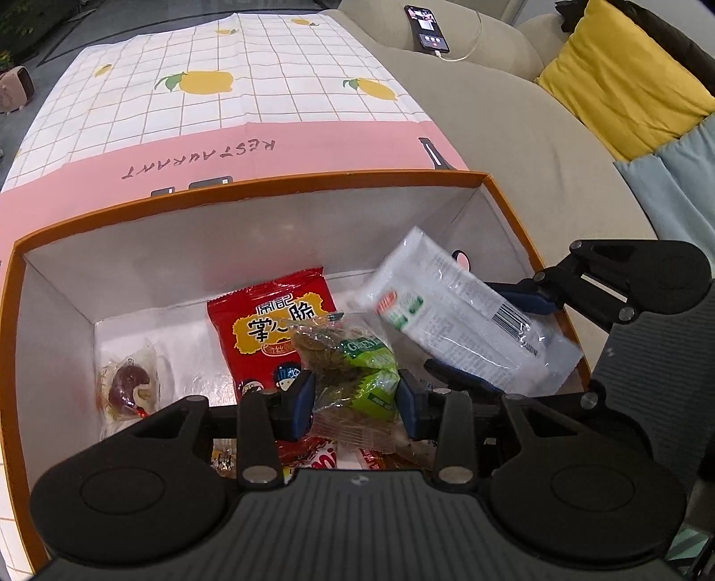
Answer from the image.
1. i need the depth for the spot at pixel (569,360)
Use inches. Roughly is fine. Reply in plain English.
It's 6 in away.
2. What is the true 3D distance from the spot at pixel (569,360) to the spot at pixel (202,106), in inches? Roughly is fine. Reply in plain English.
I'd say 18 in.
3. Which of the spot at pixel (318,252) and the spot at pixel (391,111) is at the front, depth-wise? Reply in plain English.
It's the spot at pixel (318,252).
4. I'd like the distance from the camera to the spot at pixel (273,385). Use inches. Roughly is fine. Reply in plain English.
Estimated at 7 in.
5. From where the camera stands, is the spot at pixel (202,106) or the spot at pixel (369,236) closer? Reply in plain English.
That would be the spot at pixel (369,236).
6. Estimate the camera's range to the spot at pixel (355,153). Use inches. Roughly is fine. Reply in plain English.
The depth is 14 in.
